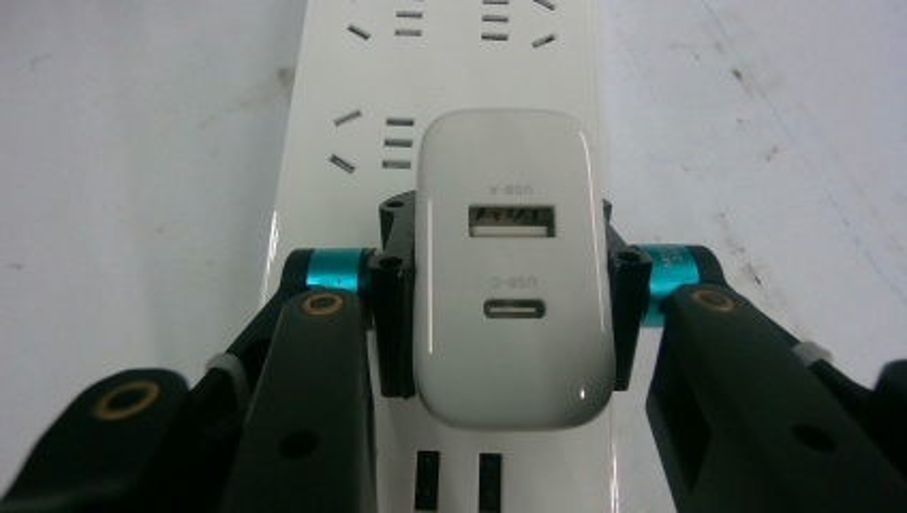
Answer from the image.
To grasp the white charger, what opening width is needed?
A. 0.7 centimeters B. 0.4 centimeters C. 1.6 centimeters D. 3.2 centimeters
D
how long is the white charger
A. 10.3 centimeters B. 5.7 centimeters
B
